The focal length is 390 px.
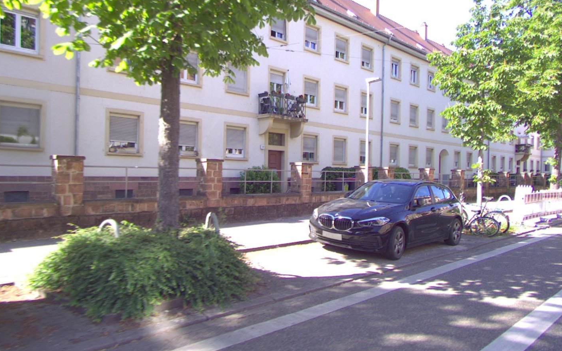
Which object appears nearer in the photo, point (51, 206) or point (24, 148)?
point (51, 206)

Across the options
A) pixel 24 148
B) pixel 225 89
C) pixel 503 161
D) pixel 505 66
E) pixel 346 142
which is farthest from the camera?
pixel 503 161

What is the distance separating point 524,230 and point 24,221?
12.9 metres

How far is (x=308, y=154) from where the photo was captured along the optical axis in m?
22.3

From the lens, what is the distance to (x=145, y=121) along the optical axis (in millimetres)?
15200

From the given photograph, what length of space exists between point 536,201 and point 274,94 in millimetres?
11134

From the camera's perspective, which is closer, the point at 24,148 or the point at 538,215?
the point at 24,148

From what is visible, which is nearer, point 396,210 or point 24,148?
point 396,210

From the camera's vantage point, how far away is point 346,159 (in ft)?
80.7

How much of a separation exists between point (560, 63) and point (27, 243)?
2034cm

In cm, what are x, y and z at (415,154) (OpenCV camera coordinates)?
(1003, -155, 3080)

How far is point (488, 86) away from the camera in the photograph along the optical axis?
12.1 meters

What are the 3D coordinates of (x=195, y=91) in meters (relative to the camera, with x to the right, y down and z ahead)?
(-3.70, -3.49, 16.80)

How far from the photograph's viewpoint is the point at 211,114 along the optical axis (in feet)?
57.1

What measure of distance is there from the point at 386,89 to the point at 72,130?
20772 millimetres

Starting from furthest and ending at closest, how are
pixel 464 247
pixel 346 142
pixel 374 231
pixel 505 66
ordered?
1. pixel 346 142
2. pixel 505 66
3. pixel 464 247
4. pixel 374 231

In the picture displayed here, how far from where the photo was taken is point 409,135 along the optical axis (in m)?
29.9

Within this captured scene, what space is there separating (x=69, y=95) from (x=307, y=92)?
12651mm

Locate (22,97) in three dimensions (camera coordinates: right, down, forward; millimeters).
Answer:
(-8379, -2414, 12093)

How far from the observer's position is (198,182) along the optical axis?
10.4 metres

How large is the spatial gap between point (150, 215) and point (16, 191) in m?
6.34

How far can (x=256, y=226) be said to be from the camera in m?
9.82

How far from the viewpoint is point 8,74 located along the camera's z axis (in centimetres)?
1184
